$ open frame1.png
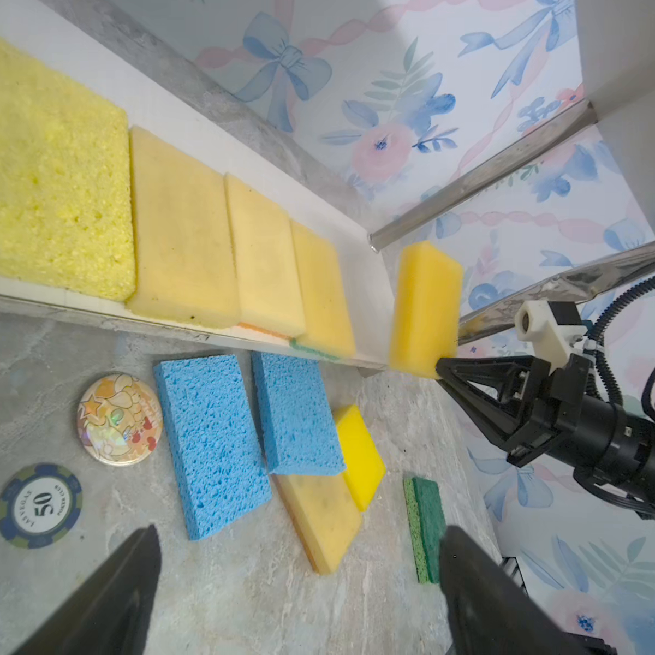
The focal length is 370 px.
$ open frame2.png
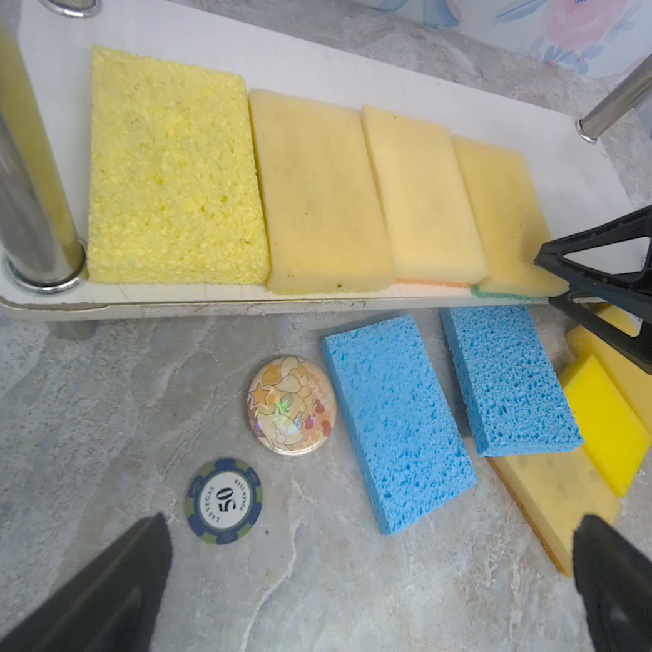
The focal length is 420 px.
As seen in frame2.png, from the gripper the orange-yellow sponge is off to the left.
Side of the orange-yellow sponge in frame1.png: right.
